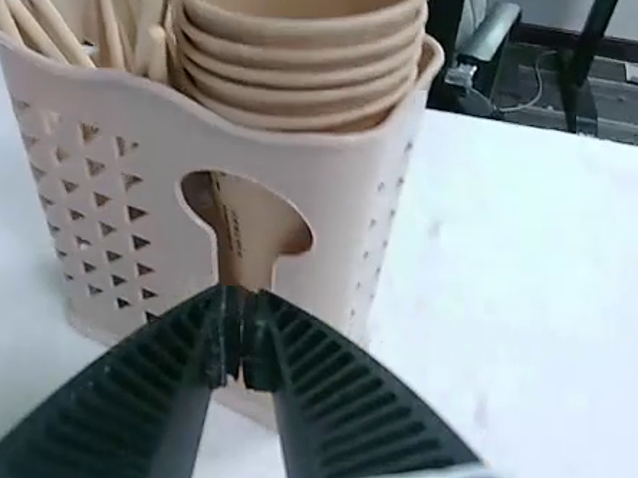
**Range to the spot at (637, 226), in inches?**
I'd say 16.2 inches.

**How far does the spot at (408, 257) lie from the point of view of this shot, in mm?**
It's about 370 millimetres away.

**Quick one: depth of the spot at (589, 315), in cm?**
The camera is 35.3 centimetres from the spot at (589, 315).

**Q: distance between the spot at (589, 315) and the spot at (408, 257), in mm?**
97 millimetres or so.

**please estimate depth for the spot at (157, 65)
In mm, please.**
It's about 188 millimetres away.

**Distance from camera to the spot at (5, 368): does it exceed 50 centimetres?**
nope

